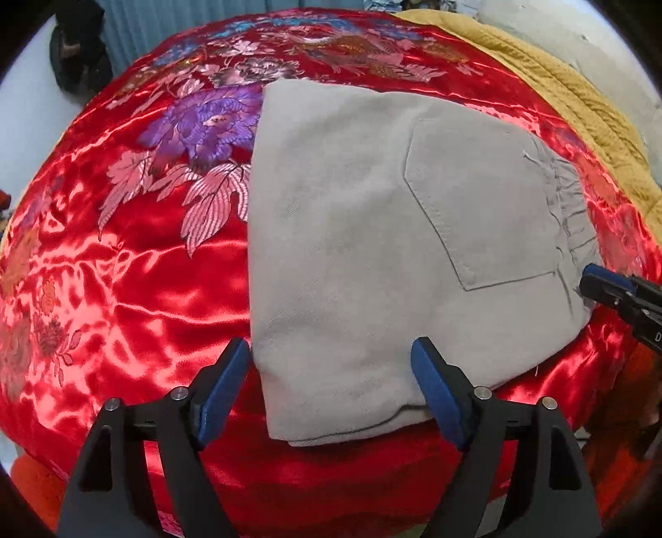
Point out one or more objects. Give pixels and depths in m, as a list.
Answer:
- pale grey-beige corduroy pants (372,248): 0.122 m

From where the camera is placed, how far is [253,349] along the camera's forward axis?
0.111m

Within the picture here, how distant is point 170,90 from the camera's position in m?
0.255

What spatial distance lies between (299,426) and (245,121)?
251 mm

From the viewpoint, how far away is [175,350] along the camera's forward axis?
0.116 m

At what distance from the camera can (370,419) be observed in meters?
0.097

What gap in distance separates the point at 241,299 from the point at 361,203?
0.081 metres

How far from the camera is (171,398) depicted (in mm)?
64

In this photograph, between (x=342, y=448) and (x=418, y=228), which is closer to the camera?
(x=342, y=448)

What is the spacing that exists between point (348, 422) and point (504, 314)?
0.101m

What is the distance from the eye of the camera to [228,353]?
9.4 centimetres

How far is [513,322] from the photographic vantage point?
115mm

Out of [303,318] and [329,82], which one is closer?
[303,318]

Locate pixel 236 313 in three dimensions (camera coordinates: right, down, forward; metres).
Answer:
(-0.050, 0.021, 0.128)

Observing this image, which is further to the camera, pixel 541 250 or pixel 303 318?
pixel 541 250

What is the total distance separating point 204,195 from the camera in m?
0.162

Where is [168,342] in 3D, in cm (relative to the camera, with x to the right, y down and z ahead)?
(-9.0, 3.8, 11.8)

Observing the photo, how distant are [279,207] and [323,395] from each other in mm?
93
